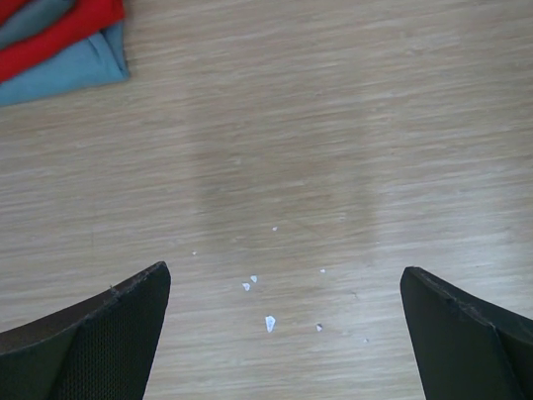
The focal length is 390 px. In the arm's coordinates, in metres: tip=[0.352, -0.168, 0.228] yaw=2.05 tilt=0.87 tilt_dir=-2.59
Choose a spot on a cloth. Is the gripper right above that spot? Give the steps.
Cloth: at (93, 62)
Going straight down, the gripper lands at: (310, 244)
Error right in the picture ~ -0.191 m
Error up in the picture ~ 0.164 m
Picture right, in the arm's axes = (cos(yaw), sin(yaw)) = (cos(2.05), sin(2.05)) = (-0.461, 0.887)
Picture up, in the arm's axes = (-sin(yaw), cos(yaw)) = (-0.887, -0.461)
Move = error right * picture right + error up * picture up = -0.191 * (-0.461, 0.887) + 0.164 * (-0.887, -0.461) = (-0.057, -0.245) m
Goal = tip + move = (0.352, -0.168) + (-0.057, -0.245) = (0.295, -0.413) m
Distance to move = sqrt((-0.057)**2 + (-0.245)**2) = 0.252 m
Lined up (within 0.02 m)? 0.252 >= 0.02, so no
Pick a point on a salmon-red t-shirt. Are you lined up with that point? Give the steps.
Salmon-red t-shirt: at (97, 10)
Going straight down, the gripper lands at: (310, 244)
Error right in the picture ~ -0.171 m
Error up in the picture ~ 0.195 m
Picture right, in the arm's axes = (cos(yaw), sin(yaw)) = (cos(2.05), sin(2.05)) = (-0.461, 0.887)
Picture up, in the arm's axes = (-sin(yaw), cos(yaw)) = (-0.887, -0.461)
Move = error right * picture right + error up * picture up = -0.171 * (-0.461, 0.887) + 0.195 * (-0.887, -0.461) = (-0.094, -0.242) m
Goal = tip + move = (0.352, -0.168) + (-0.094, -0.242) = (0.258, -0.410) m
Distance to move = sqrt((-0.094)**2 + (-0.242)**2) = 0.260 m
Lined up (within 0.02 m)? 0.260 >= 0.02, so no
